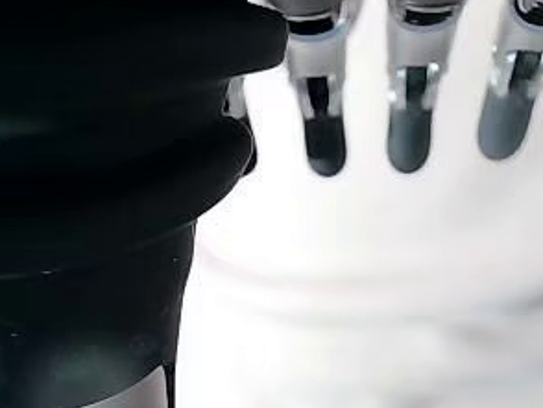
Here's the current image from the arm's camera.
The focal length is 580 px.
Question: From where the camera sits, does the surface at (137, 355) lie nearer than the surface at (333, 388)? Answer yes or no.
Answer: Yes

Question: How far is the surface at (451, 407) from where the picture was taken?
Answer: 32.3 centimetres

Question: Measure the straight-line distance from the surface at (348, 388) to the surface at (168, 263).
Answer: 30.4 centimetres

